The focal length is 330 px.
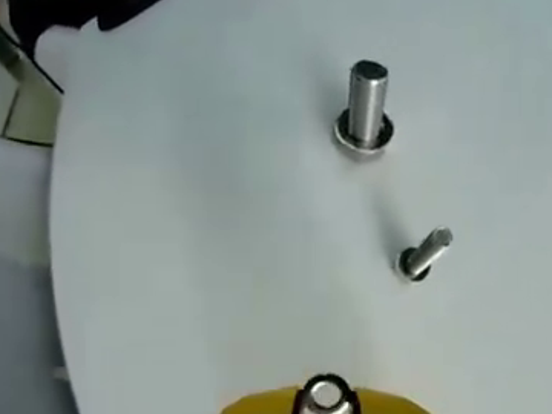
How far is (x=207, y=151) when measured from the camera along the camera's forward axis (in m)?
0.223

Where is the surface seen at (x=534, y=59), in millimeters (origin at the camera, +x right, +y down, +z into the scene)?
(242, -158, 220)

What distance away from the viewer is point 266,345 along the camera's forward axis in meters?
0.165

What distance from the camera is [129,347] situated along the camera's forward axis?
177 mm

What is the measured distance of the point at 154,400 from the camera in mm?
162

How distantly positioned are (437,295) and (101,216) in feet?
0.760

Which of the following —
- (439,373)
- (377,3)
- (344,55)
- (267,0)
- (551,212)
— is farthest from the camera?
(267,0)

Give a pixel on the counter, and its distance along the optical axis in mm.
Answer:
(195, 258), 193 mm

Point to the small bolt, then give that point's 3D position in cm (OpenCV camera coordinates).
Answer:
[423,255], at (6.7, 2.1, 13.6)

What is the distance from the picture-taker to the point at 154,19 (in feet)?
1.064

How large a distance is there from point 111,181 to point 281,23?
0.202 m

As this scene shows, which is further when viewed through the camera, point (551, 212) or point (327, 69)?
point (327, 69)

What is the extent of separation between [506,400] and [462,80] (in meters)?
0.232

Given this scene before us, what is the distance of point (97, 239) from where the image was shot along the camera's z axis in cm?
21.3

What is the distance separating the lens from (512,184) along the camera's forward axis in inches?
6.91

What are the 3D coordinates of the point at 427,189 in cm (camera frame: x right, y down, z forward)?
(9.1, -1.3, 18.4)

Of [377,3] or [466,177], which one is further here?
[377,3]

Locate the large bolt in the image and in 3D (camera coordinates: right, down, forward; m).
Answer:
(364, 109), at (0.044, -0.052, 0.160)

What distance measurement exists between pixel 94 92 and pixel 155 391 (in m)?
0.284

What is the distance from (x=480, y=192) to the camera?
177mm
